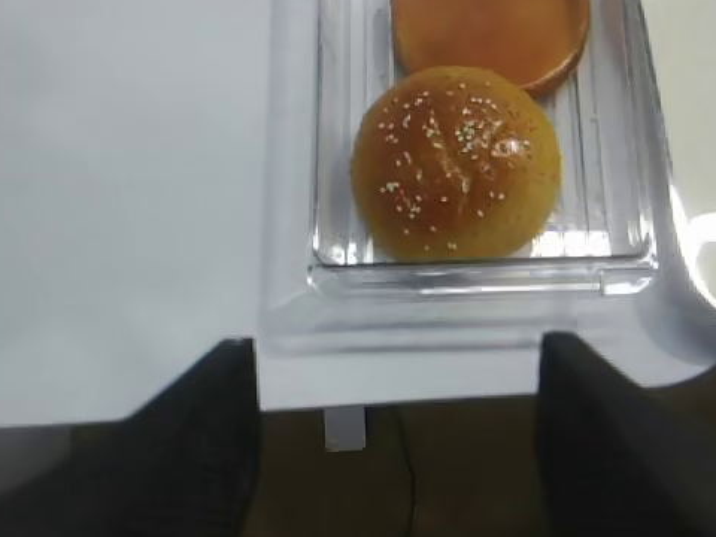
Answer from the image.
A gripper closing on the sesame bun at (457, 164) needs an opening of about 8.9 cm.
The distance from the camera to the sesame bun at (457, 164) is 30.2 cm.
